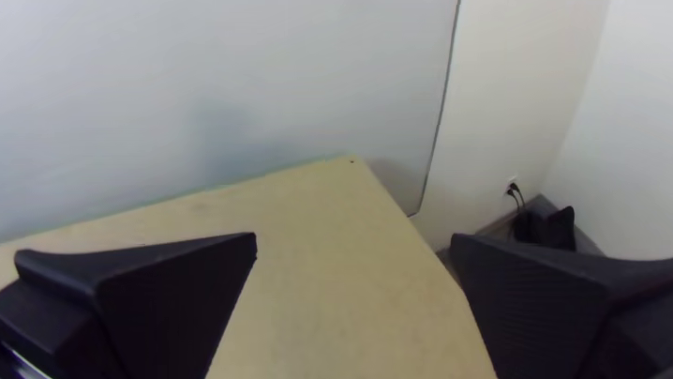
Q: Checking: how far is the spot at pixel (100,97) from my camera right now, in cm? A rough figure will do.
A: 40 cm or so.
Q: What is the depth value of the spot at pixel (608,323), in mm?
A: It's 37 mm away.
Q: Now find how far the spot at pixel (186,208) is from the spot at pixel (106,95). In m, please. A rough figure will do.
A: Straight line: 0.24 m.
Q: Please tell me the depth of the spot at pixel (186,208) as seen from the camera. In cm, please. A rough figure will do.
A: 52 cm, roughly.
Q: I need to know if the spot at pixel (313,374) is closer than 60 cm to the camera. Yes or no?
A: Yes.
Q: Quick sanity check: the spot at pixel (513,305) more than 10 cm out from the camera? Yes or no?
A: No.
